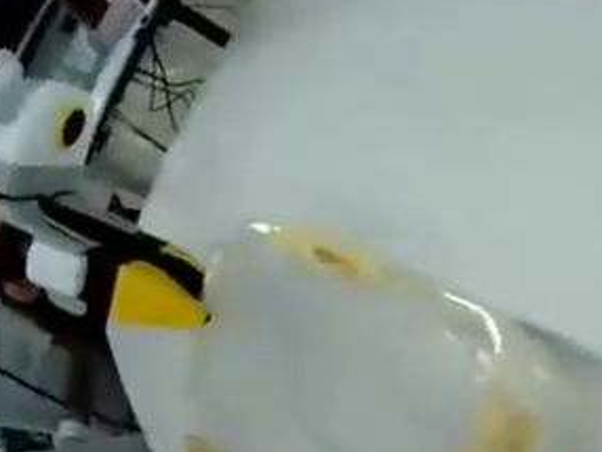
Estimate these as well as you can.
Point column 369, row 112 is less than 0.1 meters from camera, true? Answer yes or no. No.
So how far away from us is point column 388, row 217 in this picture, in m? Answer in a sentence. The camera is 0.253 meters from point column 388, row 217.
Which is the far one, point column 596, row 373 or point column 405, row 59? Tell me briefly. Point column 405, row 59, by depth.
